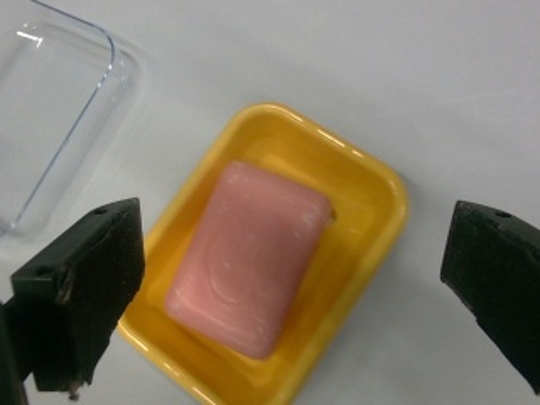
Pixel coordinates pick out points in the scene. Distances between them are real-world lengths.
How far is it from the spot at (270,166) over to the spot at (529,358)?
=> roughly 13.9 cm
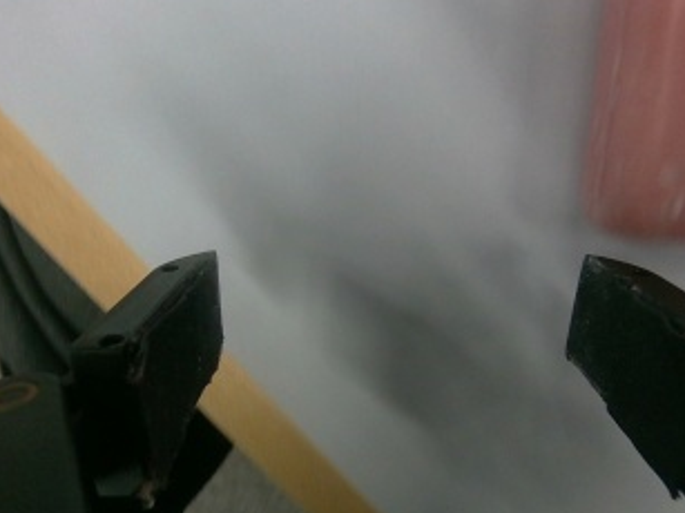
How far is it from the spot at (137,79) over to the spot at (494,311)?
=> roughly 10.7 cm
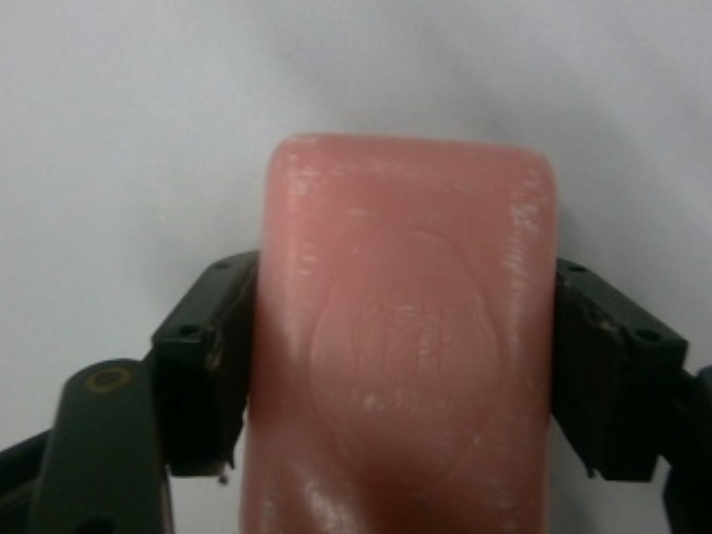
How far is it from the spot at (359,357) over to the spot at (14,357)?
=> roughly 9.0 cm
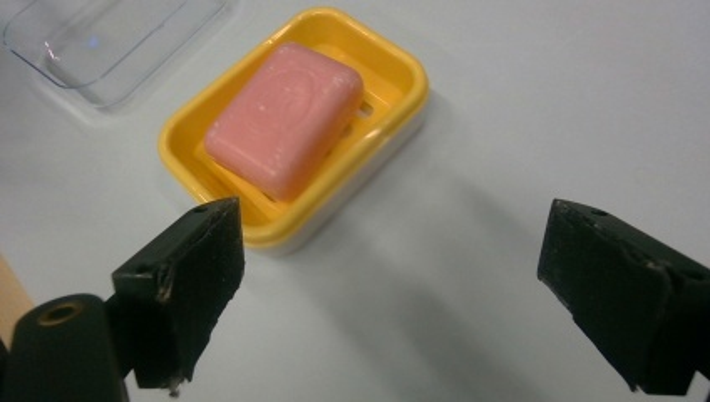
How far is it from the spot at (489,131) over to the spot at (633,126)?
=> roughly 7.9 cm
